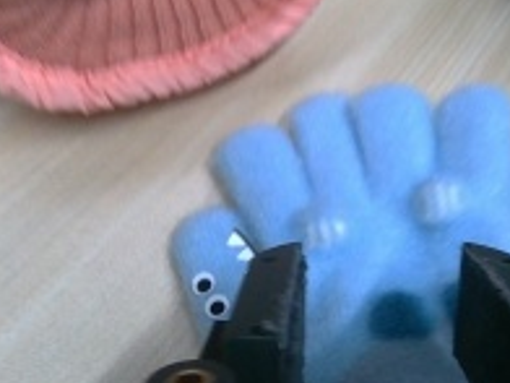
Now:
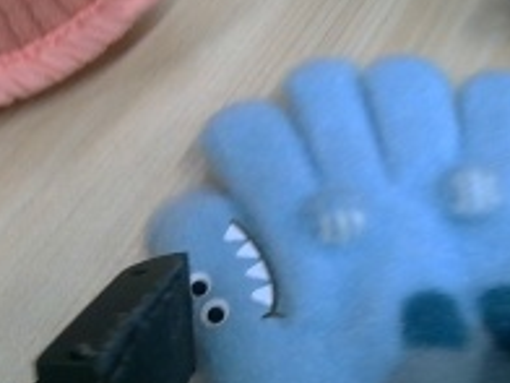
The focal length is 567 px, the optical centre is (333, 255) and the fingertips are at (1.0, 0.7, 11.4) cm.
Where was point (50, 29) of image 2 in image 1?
[208, 40]
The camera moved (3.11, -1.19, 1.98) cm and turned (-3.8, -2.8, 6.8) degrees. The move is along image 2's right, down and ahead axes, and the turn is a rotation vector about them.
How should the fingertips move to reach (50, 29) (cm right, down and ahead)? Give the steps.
Match in image 1: (208, 40)
Lens distortion: small
Without the rotation = (208, 40) rotated by (3.8, 2.8, -6.8) degrees = (207, 14)
Shift in x = 207 - 50 = 157 px
Pixels from centre = 207 - 333 = -126 px
Depth = (focal length * move right - pixels from centre * move ahead) / shift = (567 * 3.11 - (-126) * 1.98) / 157 = (1763.37 - (-249.48)) / 157 = 2012.85 / 157 = 12.8 cm
Right of the camera = (x - centre x) * depth / focal length = (50 - 333) * 12.8 / 567 = -6.4 cm
Down from the camera = (y - centre y) * depth / focal length = (29 - 255) * 12.8 / 567 = -5.1 cm
From the fingertips = (right, down, depth) - fingertips = (-6.4, -5.1, 12.8) - (1.0, 0.7, 11.4) = (-7.4, -5.8, 1.4) cm
Is that point where the fingertips would close? no
